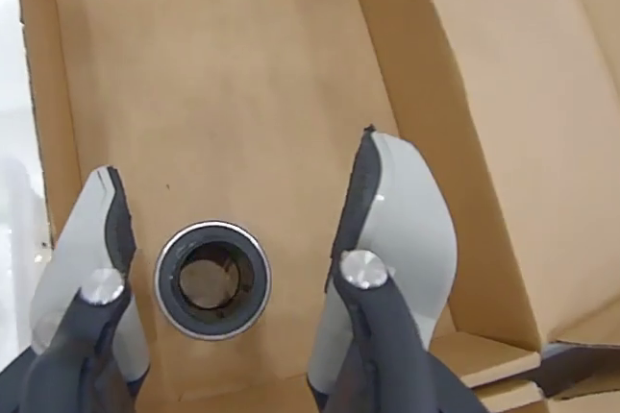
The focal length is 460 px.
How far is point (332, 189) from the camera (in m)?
0.281
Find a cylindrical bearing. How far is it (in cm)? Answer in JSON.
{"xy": [211, 273], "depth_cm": 24.1}
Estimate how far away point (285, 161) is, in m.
0.282
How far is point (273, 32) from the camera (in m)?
0.300
